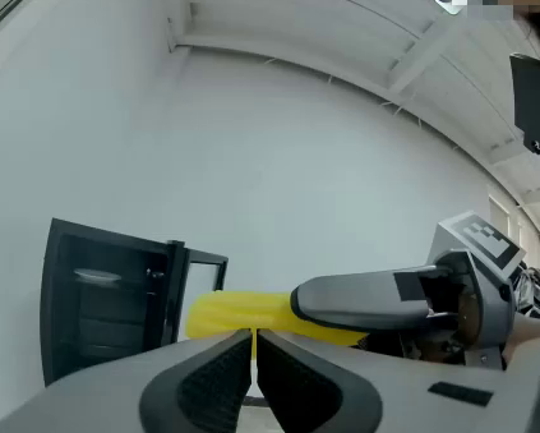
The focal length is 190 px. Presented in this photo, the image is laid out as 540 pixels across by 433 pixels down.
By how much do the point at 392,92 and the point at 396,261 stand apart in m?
1.491

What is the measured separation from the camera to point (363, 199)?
138.3 cm

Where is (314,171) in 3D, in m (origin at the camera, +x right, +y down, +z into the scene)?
(0.317, -0.318, 1.349)

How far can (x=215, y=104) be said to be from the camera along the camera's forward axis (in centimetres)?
131.8

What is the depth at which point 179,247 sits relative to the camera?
0.503 meters

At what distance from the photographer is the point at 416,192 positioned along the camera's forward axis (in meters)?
1.502

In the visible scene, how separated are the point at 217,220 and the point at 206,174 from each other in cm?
31.5

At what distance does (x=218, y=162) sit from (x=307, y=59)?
1.214 meters

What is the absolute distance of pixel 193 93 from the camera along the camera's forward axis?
1303 millimetres

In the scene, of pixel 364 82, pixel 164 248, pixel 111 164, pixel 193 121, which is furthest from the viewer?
pixel 364 82

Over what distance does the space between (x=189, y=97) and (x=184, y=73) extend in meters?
0.302

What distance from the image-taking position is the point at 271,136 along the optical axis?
1.343m

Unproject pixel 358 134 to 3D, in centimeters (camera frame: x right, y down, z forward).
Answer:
(73.1, -68.2, 149.2)

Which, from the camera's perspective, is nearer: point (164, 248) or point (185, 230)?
point (164, 248)

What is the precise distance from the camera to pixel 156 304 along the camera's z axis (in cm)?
53.3

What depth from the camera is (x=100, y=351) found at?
52.0cm

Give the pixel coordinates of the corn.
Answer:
[236,313]
